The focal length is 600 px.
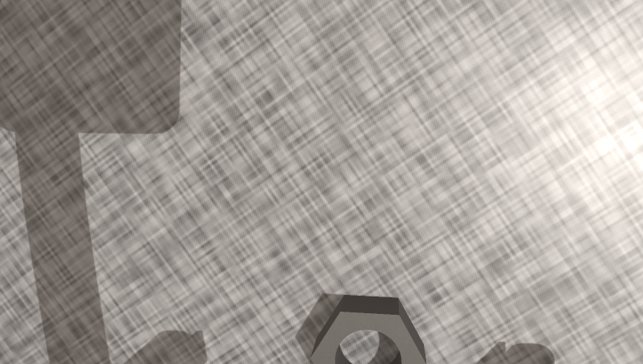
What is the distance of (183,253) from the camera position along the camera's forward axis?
170mm

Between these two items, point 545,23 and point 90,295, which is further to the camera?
point 90,295

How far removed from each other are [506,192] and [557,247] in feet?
0.065

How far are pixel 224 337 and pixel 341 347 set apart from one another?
0.033 metres

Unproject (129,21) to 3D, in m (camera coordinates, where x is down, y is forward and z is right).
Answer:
(-0.043, 0.163, -0.052)

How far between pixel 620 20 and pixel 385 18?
0.189 ft

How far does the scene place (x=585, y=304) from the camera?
16.0 centimetres

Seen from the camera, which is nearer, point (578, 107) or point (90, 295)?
point (578, 107)

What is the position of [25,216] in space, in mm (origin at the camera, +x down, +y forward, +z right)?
(10, 174, -85)

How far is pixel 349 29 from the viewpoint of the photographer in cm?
15.7

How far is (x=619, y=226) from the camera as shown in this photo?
0.156 meters

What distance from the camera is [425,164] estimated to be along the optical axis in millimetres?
159

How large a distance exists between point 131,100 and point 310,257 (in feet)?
0.214

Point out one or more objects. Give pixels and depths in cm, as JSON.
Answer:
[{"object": "nut", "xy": [368, 318], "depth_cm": 15.2}]

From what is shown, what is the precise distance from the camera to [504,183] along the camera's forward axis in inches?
6.21

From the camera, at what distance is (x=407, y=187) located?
0.161m

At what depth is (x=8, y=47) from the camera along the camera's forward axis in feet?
0.549
